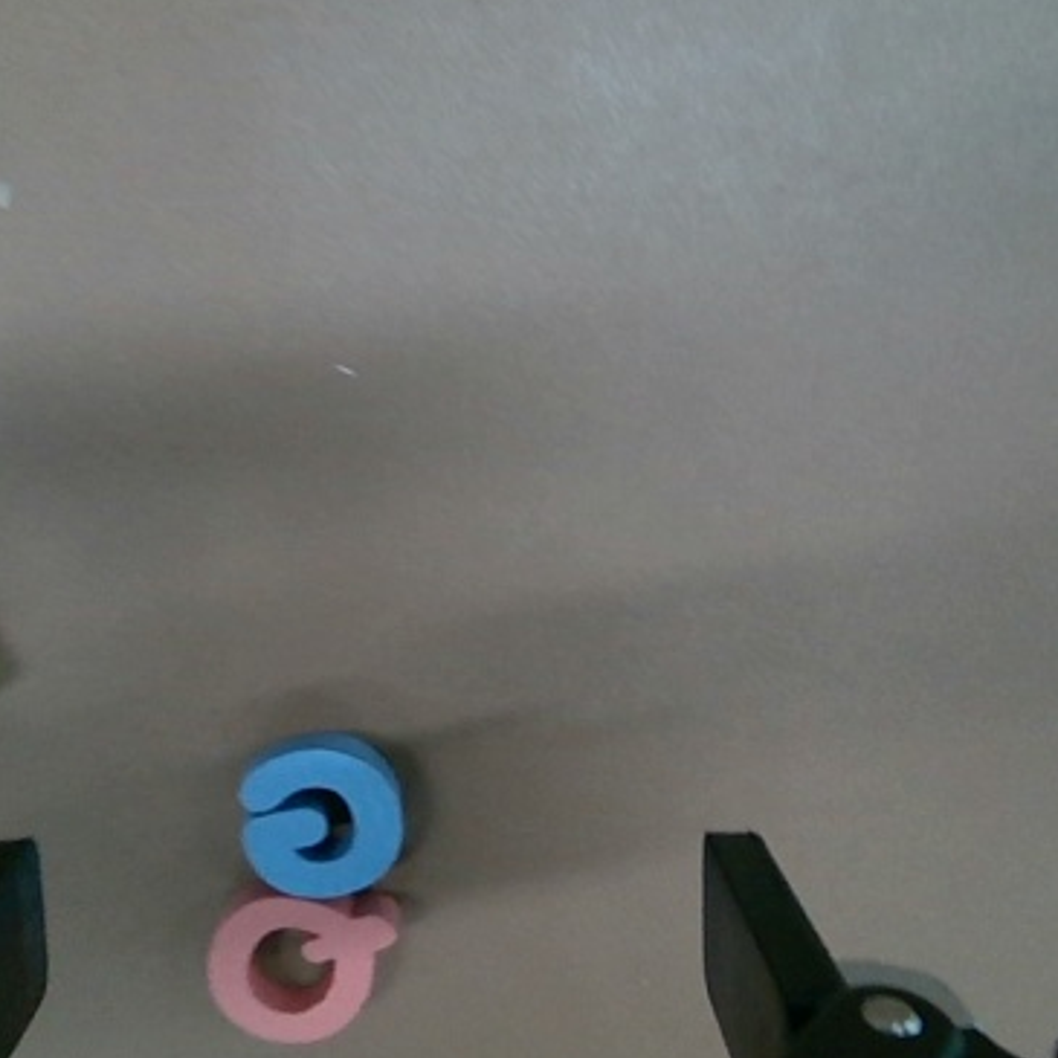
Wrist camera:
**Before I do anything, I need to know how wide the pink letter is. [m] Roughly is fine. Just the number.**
0.03

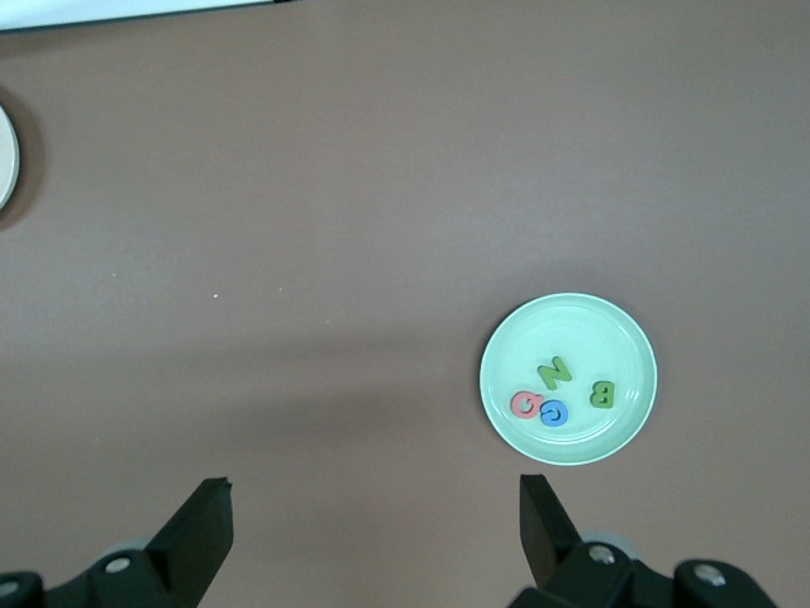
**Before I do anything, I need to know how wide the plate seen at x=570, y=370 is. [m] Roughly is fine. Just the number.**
0.20

